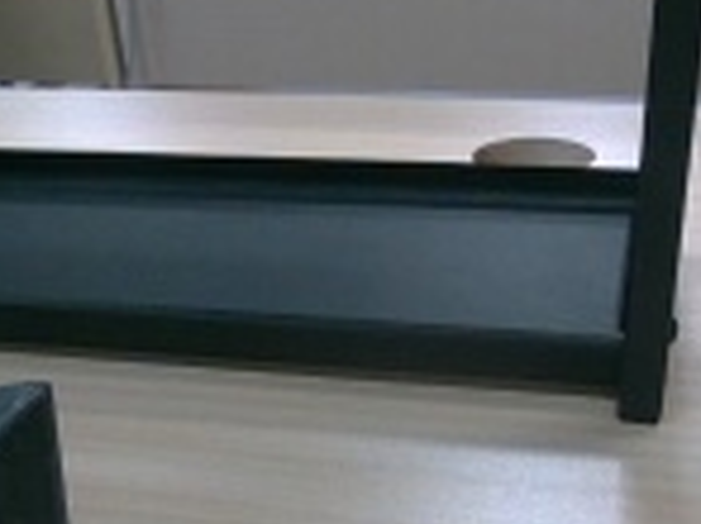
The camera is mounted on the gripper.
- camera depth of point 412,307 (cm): 23
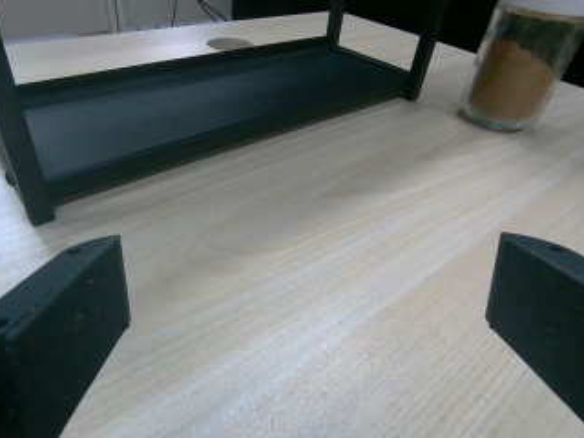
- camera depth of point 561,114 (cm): 36
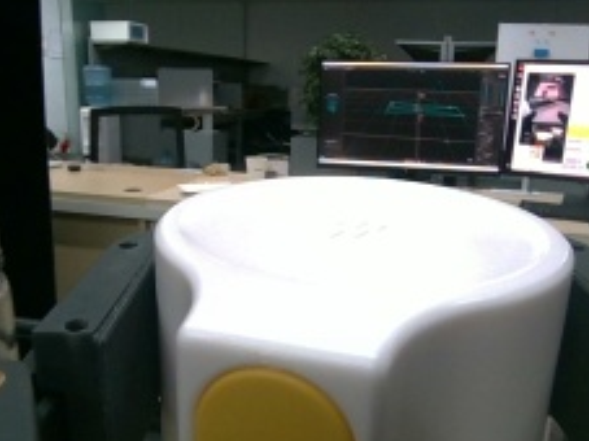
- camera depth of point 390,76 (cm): 183
